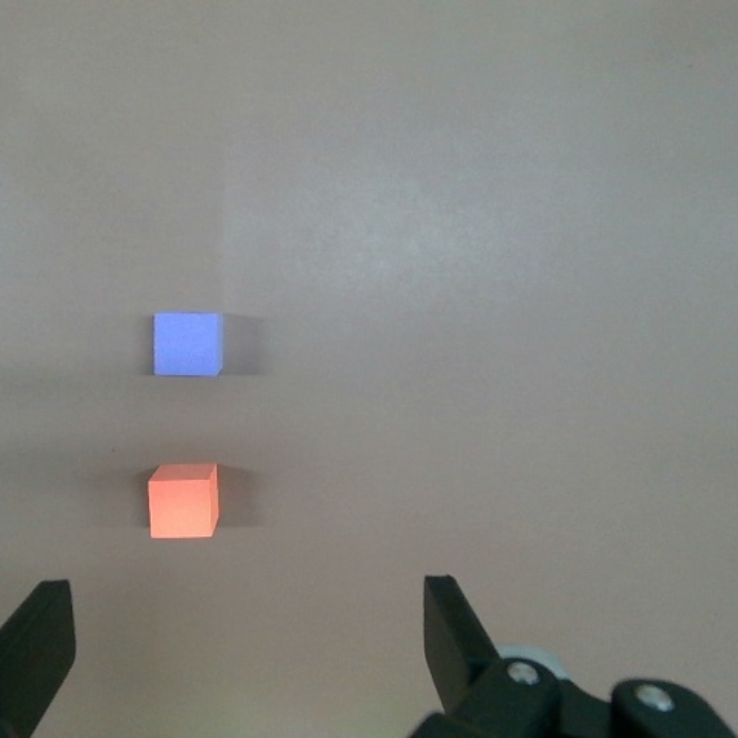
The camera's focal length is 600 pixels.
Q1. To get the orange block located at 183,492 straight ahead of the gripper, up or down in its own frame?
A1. down

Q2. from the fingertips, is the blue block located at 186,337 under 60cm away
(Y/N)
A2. Y

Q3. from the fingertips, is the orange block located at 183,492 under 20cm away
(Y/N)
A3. N

